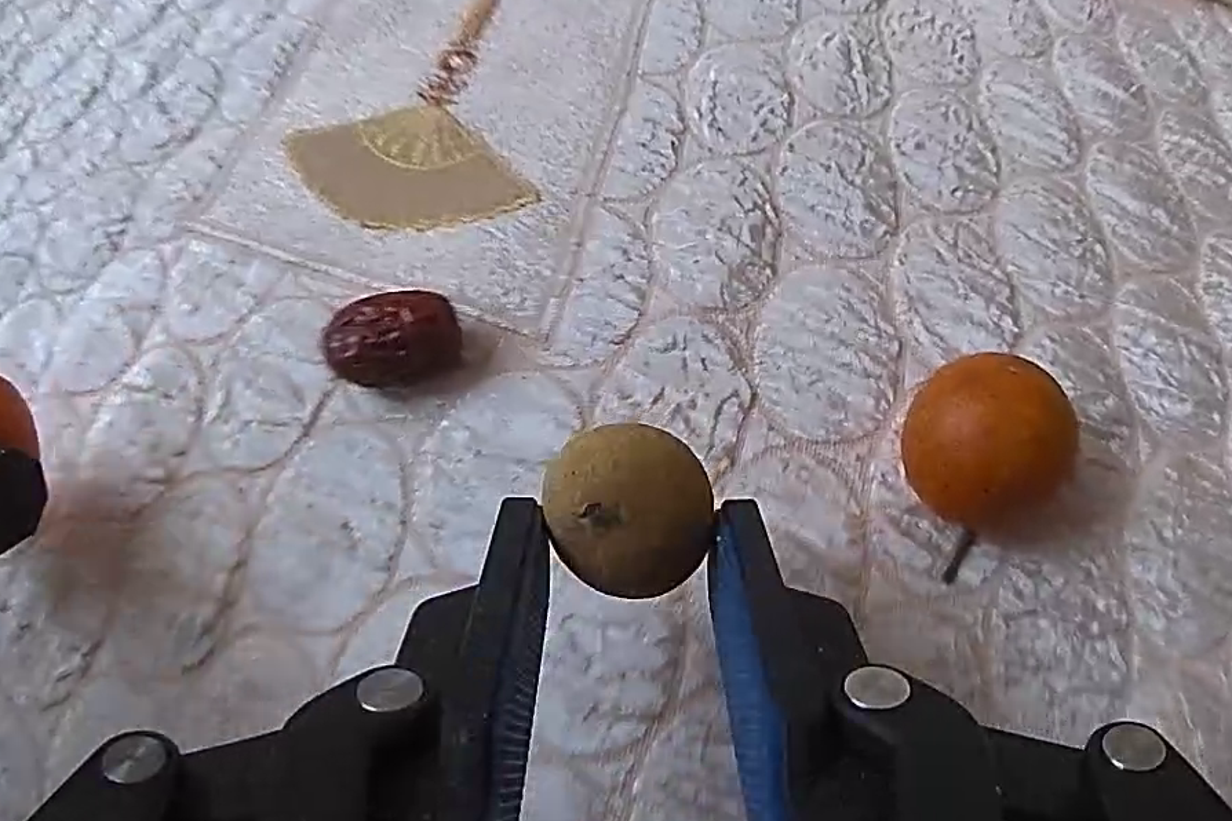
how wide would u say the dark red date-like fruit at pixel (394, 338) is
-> 1.9cm
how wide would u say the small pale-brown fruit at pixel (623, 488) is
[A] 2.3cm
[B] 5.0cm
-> [A] 2.3cm
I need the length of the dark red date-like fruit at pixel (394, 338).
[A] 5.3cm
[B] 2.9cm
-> [B] 2.9cm
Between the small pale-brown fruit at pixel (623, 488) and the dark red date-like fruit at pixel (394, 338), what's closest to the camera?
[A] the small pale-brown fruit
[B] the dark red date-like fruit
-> [A] the small pale-brown fruit
